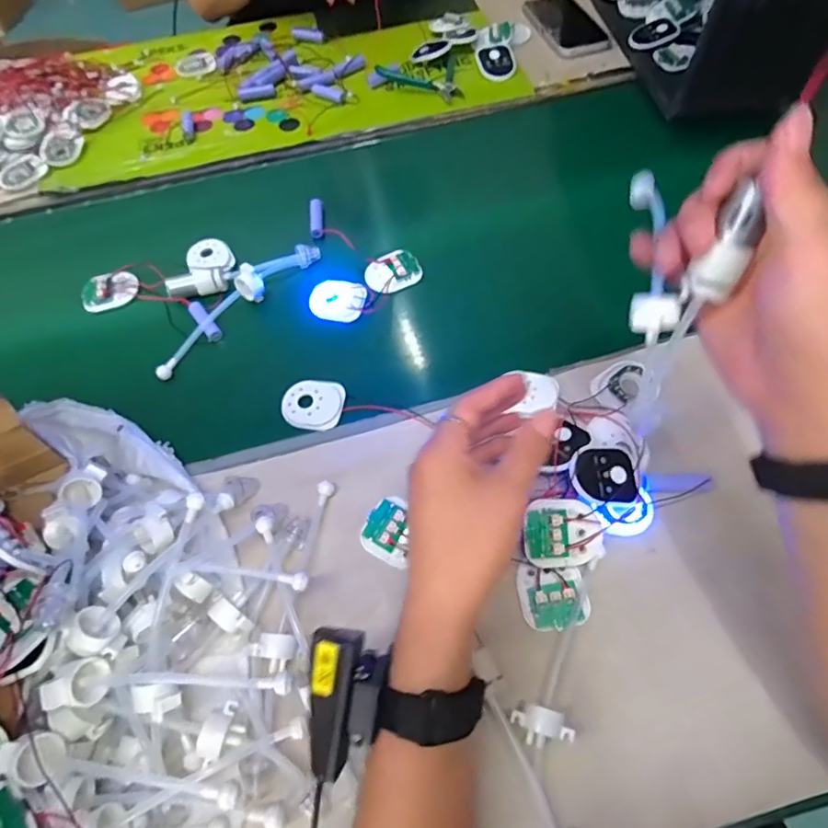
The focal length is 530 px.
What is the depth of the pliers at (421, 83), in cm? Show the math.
Edges: (369, 82), (454, 68)
Actual size across the line of sight ≈ 11.4 cm
Apparent size = sqrt((454 - 369)^2 + (82 - 68)^2) = 86 px
Distance = focal length * actual size / apparent size = 530 * 11.4 / 86 = 70.3 cm
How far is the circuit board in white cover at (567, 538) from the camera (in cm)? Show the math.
Edges: (521, 536), (602, 537)
Actual size across the line of sight ≈ 5.9 cm
Apparent size = sqrt((602 - 521)^2 + (537 - 536)^2) = 81 px
Distance = focal length * actual size / apparent size = 530 * 5.9 / 81 = 38.6 cm
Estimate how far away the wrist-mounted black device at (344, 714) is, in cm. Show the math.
Edges: (344, 628), (333, 783)
Actual size across the line of sight ≈ 8.3 cm
Apparent size = sqrt((344 - 333)^2 + (783 - 628)^2) = 155 px
Distance = focal length * actual size / apparent size = 530 * 8.3 / 155 = 28.4 cm
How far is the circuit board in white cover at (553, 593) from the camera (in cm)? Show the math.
Edges: (518, 597), (588, 597)
Actual size across the line of sight ≈ 5.2 cm
Apparent size = 588 - 518 = 70 px
Distance = focal length * actual size / apparent size = 530 * 5.2 / 70 = 39.4 cm
